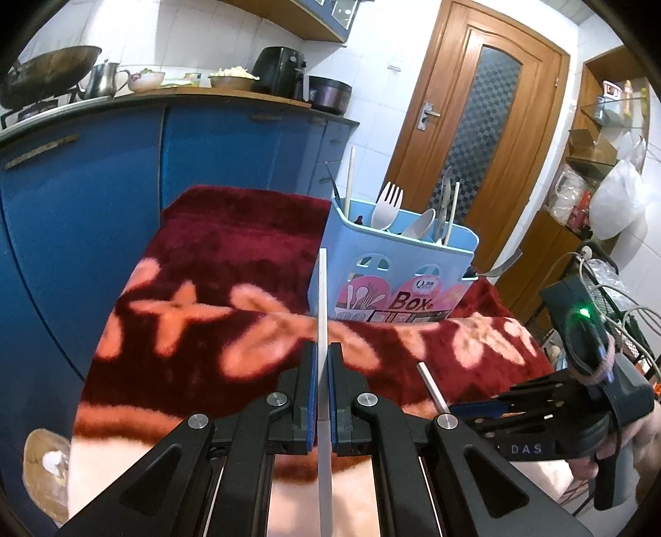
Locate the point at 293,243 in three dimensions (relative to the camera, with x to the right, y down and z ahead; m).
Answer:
(-0.044, -0.054, 0.351)

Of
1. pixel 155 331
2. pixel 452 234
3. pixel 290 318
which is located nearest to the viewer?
pixel 155 331

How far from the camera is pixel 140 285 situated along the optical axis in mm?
220

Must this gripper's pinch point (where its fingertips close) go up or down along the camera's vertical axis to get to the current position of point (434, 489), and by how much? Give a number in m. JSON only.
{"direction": "down", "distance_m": 0.027}

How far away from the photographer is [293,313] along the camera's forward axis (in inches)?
10.73

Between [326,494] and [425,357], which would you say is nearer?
[326,494]

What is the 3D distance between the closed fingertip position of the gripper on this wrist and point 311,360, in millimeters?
26

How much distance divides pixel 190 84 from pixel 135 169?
2.115ft

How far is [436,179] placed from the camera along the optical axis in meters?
1.328

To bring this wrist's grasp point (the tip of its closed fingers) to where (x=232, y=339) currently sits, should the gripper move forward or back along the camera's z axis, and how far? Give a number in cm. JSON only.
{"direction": "forward", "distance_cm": 7.3}

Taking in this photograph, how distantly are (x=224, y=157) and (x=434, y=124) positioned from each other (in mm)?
1198

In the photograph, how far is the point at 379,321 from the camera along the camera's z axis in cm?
27.9

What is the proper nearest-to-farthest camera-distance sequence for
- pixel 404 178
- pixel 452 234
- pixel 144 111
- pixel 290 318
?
pixel 290 318 → pixel 452 234 → pixel 144 111 → pixel 404 178

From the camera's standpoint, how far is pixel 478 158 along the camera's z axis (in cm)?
115.8

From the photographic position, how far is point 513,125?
94.7cm

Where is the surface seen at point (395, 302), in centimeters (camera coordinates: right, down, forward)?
(7.2, 2.0, 25.6)

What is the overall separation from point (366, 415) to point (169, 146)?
62.1 centimetres

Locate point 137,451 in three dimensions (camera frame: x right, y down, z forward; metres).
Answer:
(-0.124, 0.112, 0.106)

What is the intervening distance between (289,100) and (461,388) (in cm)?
90.1

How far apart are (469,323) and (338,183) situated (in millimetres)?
1460

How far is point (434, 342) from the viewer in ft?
0.869

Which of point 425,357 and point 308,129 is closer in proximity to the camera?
point 425,357

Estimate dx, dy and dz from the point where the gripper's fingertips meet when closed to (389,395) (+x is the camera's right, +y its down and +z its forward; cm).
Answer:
(5.5, 6.1, 6.6)

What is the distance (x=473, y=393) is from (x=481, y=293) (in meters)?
0.237

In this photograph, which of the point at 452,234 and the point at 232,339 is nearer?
the point at 232,339

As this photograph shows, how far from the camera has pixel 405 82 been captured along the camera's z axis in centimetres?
109.0

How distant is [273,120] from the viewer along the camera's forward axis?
0.719 metres
